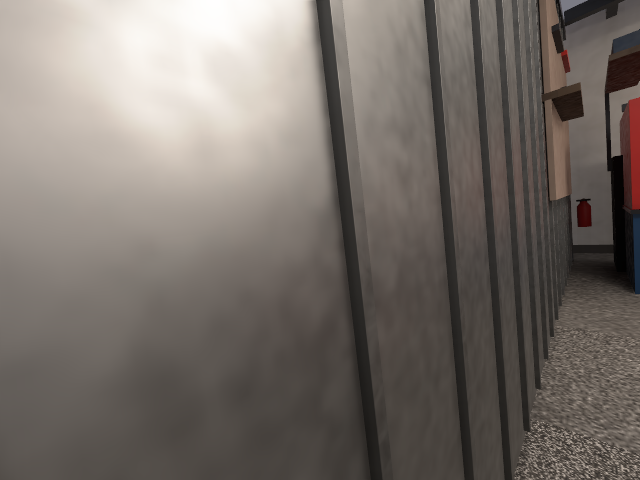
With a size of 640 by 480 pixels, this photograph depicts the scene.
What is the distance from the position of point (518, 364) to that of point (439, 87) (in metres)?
1.55

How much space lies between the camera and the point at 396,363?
0.60 metres

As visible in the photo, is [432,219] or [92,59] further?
[432,219]

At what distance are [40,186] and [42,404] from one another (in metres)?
0.18

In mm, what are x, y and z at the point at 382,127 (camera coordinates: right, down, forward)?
(137, -246, 588)

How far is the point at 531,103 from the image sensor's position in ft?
6.62

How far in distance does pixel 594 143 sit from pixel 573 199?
112.6 cm

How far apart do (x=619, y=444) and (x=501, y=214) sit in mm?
1425

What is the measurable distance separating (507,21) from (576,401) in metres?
2.42

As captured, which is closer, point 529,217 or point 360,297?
point 360,297

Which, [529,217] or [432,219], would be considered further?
[529,217]

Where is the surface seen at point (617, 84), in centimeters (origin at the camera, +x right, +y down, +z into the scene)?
(445.0, -232.6, 402.0)

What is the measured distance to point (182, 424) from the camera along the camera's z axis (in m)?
0.29

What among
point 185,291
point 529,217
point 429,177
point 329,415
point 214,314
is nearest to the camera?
point 185,291

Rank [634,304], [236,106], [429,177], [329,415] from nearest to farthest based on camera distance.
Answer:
[236,106] < [329,415] < [429,177] < [634,304]

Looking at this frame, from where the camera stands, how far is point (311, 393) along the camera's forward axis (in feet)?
1.38

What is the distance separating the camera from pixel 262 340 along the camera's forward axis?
14.28 inches

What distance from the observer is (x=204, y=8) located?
32.0cm

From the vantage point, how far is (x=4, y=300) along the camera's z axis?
0.21 meters

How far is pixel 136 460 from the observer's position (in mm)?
261

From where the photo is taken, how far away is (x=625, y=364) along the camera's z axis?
207.3 centimetres

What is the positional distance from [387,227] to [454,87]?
661mm

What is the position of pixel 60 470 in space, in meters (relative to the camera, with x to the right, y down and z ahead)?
(-0.217, 0.192, 0.224)
